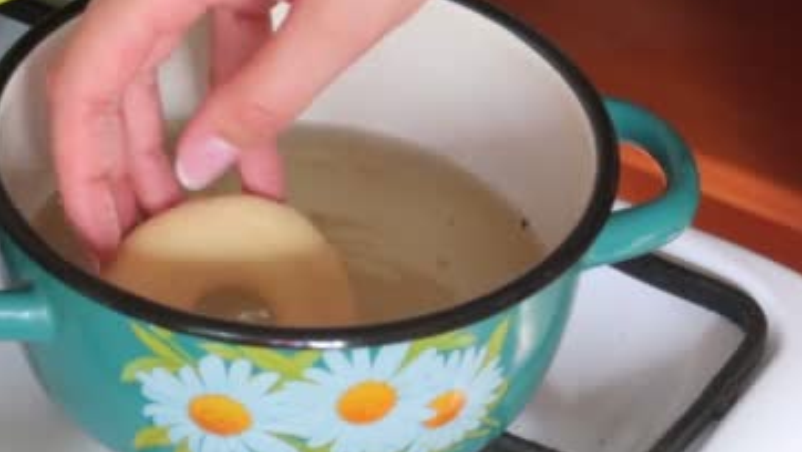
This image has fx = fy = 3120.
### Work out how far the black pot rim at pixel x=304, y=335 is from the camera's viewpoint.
That's 0.883 meters.

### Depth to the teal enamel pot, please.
0.893 meters.

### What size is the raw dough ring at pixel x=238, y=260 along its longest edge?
I'd put the raw dough ring at pixel x=238, y=260 at 0.072 meters.

